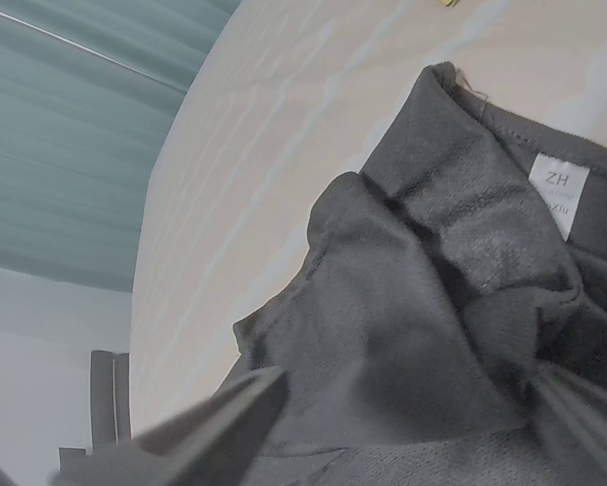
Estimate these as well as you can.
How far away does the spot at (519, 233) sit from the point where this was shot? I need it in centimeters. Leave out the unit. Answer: 8.2
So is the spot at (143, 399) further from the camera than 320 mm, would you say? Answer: Yep
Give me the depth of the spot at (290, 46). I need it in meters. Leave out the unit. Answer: 0.300
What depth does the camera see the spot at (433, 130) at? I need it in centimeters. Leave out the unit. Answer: 10.9
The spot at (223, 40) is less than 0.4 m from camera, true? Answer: Nope
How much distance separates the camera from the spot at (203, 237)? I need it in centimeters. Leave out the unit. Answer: 36.8
